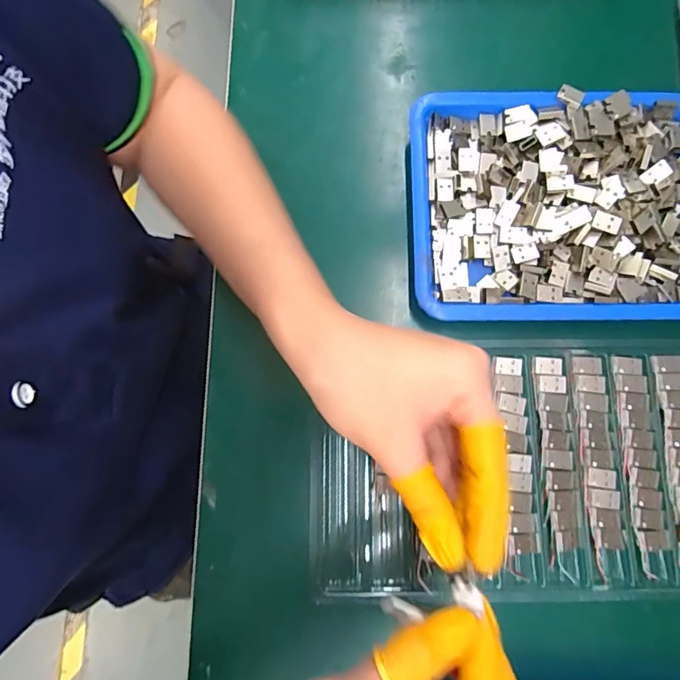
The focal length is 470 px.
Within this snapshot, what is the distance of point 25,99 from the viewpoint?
0.213m

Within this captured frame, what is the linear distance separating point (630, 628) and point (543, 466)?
0.410 ft

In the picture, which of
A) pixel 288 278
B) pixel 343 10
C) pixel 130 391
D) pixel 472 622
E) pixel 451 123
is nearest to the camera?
pixel 472 622

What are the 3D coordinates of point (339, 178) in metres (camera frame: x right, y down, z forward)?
(0.000, -0.126, 0.364)

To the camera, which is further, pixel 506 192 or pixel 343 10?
pixel 343 10

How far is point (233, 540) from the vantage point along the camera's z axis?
32.4 cm

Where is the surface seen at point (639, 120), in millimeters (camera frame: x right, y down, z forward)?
(218, -160, 328)

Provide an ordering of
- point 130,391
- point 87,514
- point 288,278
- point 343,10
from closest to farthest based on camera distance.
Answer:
point 288,278
point 87,514
point 130,391
point 343,10

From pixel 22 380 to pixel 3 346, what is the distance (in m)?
0.017

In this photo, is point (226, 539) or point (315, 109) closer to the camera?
point (226, 539)

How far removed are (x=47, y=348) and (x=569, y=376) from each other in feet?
1.007

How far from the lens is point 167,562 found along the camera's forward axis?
0.462 metres

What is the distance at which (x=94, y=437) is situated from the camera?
9.75 inches

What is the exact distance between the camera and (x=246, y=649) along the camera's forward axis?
31.1cm

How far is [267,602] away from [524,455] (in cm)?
19.2

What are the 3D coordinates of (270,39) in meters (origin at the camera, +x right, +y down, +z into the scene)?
(-0.056, -0.247, 0.381)

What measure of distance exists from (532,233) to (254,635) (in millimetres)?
325

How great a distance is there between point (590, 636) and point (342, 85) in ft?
1.435

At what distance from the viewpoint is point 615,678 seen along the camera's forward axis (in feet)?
1.006

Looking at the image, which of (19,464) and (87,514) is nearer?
(19,464)

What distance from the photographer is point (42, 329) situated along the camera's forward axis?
0.697ft

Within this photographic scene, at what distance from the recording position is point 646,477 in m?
0.307

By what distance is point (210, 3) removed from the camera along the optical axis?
1383 millimetres
